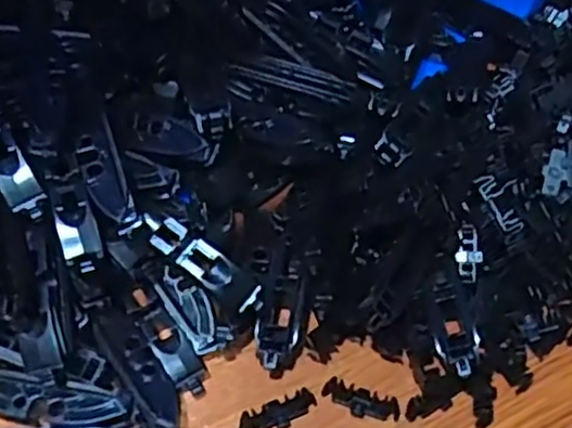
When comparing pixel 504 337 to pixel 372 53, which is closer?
pixel 504 337

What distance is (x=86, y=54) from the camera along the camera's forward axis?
1.244 feet

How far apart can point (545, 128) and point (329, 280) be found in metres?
0.15

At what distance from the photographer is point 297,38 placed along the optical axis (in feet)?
1.24

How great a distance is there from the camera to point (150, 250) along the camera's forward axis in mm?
343

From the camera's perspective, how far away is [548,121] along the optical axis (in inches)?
15.76

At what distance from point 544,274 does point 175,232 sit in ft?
0.60

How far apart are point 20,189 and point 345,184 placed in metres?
0.15

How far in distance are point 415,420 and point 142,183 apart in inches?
6.60

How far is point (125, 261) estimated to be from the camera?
33.8cm

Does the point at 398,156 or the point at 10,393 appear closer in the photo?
the point at 10,393

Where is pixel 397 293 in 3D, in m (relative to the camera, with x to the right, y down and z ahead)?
(0.051, 0.036, 0.340)

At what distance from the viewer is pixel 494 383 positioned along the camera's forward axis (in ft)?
1.13

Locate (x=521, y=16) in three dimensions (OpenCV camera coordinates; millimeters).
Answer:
(151, -126, 474)

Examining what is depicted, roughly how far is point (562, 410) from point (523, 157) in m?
0.13

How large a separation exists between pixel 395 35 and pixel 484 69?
0.06 meters

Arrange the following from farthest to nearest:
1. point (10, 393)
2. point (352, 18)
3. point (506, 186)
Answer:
point (352, 18), point (506, 186), point (10, 393)

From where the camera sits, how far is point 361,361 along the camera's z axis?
1.162 ft

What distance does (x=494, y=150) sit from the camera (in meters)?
0.40

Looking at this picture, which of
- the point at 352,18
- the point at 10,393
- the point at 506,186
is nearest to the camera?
the point at 10,393

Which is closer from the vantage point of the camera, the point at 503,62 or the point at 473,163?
the point at 473,163

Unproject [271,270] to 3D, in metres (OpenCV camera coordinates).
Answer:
(-0.007, 0.028, 0.367)

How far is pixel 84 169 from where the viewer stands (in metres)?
0.34
